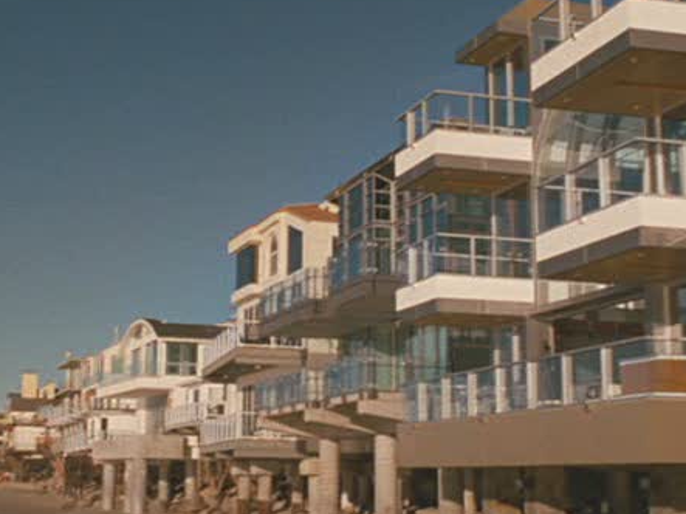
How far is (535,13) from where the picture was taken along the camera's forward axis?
27801mm

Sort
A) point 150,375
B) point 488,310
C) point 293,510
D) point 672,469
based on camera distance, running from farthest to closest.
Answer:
point 150,375, point 293,510, point 488,310, point 672,469

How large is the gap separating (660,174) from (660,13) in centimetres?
258

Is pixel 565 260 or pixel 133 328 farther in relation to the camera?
pixel 133 328

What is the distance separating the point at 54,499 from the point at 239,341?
140 ft

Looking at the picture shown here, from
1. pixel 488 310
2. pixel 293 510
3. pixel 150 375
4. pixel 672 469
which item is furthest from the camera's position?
pixel 150 375

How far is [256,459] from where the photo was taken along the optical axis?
43546 millimetres

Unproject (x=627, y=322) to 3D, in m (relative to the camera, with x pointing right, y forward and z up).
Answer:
(5.36, 23.17, -1.23)

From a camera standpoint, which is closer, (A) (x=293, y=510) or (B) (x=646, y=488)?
(B) (x=646, y=488)

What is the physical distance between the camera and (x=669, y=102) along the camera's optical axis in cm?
2161

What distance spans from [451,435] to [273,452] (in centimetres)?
1603

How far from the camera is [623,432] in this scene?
17528mm

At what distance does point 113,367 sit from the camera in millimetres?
63966

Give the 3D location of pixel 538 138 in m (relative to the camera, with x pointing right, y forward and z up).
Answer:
(4.28, 26.78, 2.60)

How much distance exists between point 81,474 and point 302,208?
38583mm

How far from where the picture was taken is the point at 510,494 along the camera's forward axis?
1015 inches

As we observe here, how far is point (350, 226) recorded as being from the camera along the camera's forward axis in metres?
37.9

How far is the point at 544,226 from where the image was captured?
24.4 m

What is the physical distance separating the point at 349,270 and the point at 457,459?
9.97m

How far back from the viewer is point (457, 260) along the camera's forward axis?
1040 inches

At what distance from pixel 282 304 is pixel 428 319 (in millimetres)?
10059

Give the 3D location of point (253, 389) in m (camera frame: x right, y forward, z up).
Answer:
(-2.91, 39.22, -4.28)

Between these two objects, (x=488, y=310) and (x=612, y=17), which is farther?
(x=488, y=310)
